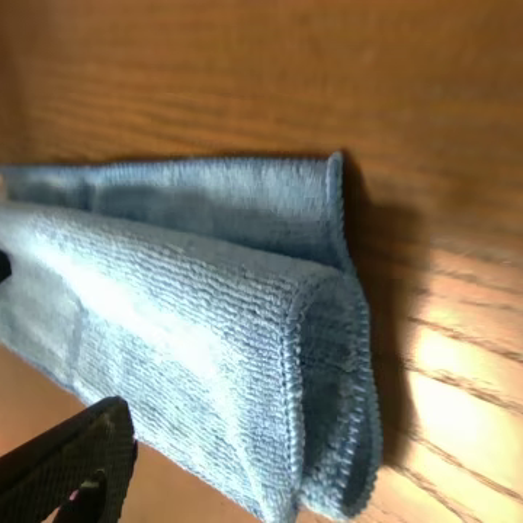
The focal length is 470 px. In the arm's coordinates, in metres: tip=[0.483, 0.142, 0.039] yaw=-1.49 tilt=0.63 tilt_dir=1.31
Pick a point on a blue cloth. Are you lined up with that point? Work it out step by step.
Blue cloth: at (180, 304)
Going straight down, the gripper lands at: (427, 352)
Offset right in the picture ≈ -0.063 m
Offset up in the picture ≈ 0.011 m
Picture right, in the arm's axes = (cos(yaw), sin(yaw)) = (cos(-1.49), sin(-1.49)) = (0.081, -0.997)
Picture up, in the arm's axes = (-sin(yaw), cos(yaw)) = (0.997, 0.081)
Move = offset right · picture right + offset up · picture up = -0.063 · (0.081, -0.997) + 0.011 · (0.997, 0.081) = (0.006, 0.064) m
New position = tip + move = (0.483, 0.142) + (0.006, 0.064) = (0.489, 0.206) m
Distance to move = √(0.006² + 0.064²) = 0.064 m
Lined up (within 0.02 m)? 0.064 ≥ 0.02, so no
